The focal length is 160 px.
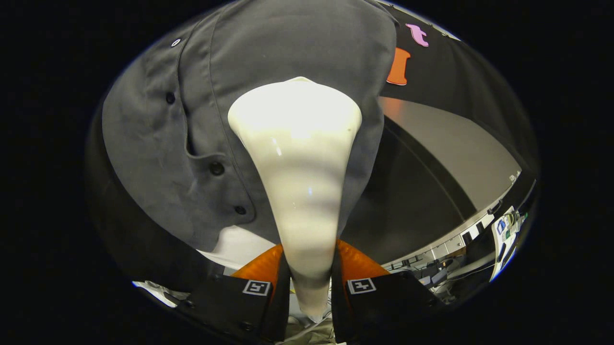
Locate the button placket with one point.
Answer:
[216,168]

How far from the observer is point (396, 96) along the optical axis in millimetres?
713

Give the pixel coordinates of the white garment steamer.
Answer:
(300, 157)

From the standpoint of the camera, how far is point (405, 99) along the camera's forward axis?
725 millimetres

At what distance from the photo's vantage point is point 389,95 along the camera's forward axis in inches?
27.99

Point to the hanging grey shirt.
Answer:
(269,58)
